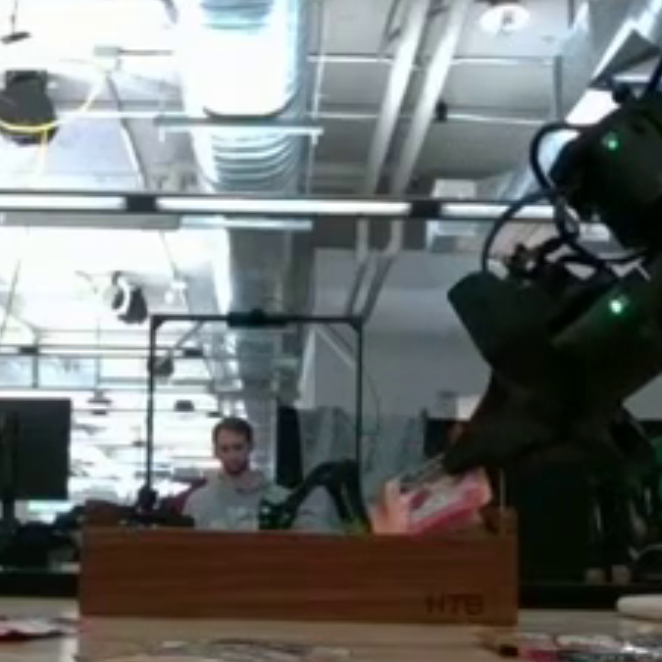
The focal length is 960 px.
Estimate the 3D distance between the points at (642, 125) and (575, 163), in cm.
3.9
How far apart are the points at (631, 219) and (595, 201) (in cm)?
2.7
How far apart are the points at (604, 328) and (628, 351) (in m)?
0.018
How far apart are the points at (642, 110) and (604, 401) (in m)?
0.162
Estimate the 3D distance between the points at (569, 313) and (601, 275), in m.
0.028
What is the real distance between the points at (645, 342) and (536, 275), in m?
0.077
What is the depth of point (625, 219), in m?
0.524
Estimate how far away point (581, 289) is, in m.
0.538
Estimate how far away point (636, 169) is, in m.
0.516
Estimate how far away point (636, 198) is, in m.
0.515
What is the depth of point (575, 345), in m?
0.526
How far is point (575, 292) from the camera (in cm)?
53.8
